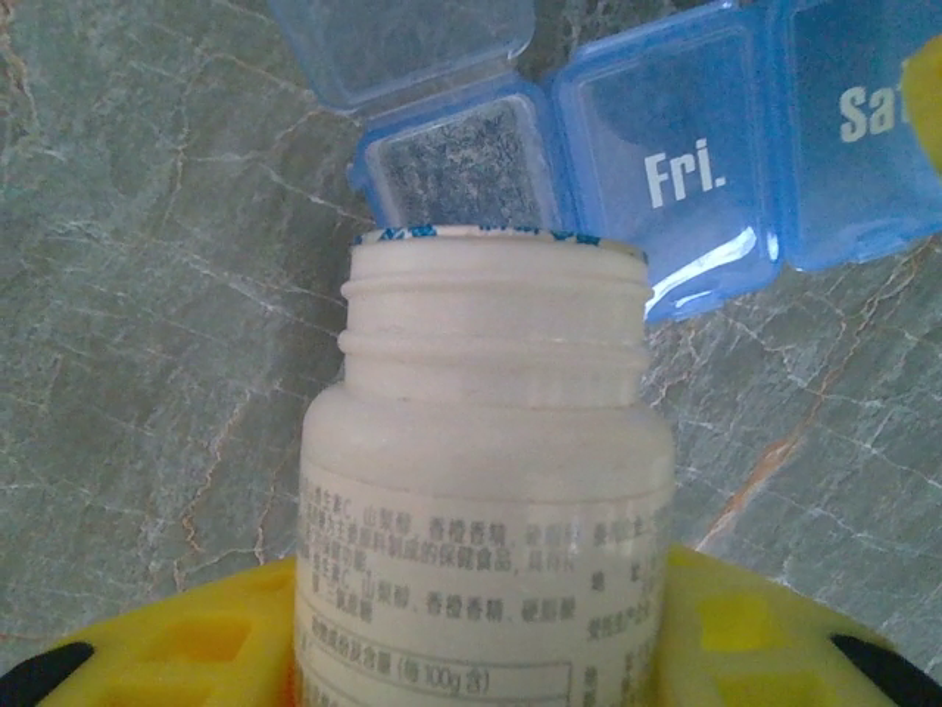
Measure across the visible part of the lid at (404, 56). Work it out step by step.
Physical size ≈ 3.4 cm
Opposite edges: (298, 56), (514, 56)
Size in pixels = 514 - 298 = 216 px
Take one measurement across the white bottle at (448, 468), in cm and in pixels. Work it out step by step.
Physical size ≈ 4.1 cm
Opposite edges: (303, 463), (672, 476)
Size in pixels = sqrt((672 - 303)^2 + (476 - 463)^2) = 369 px
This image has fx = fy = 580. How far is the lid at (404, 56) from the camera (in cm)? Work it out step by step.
Distance from the camera = focal length * physical size / size in pixels = 580 * 3.4 / 216 = 9.1 cm
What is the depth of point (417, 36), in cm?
9.1
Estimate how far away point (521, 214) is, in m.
0.085
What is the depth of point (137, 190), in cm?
9.7
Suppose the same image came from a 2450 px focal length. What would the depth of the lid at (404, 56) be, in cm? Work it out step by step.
Distance from the camera = focal length * physical size / size in pixels = 2450 * 3.4 / 216 = 38.6 cm
